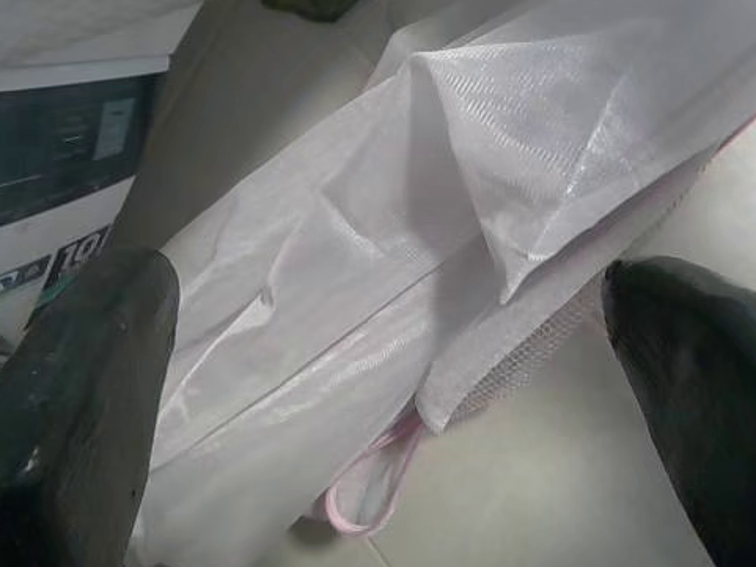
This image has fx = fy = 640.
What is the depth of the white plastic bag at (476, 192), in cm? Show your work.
Real size ~ 14.8 cm
Endpoints: (380, 82), (569, 299)
Size in pixels = sqrt((569 - 380)**2 + (299 - 82)**2) = 288 px
Depth = focal length * real size / size in pixels = 640 * 14.8 / 288 = 32.9 cm
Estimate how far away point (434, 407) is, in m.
0.36
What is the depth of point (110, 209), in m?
0.43
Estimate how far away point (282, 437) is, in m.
0.40
